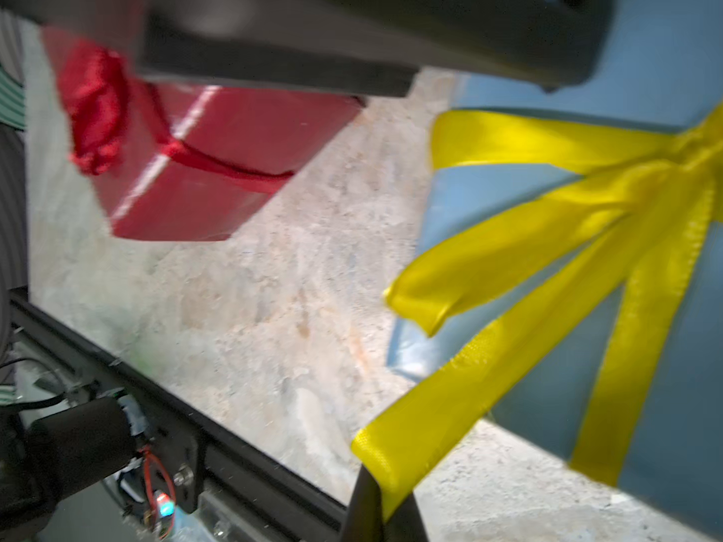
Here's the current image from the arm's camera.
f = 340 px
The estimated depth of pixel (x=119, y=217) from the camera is 177 millimeters.
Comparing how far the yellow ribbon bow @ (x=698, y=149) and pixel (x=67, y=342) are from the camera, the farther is pixel (x=67, y=342).
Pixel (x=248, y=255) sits 244 millimeters from the camera.
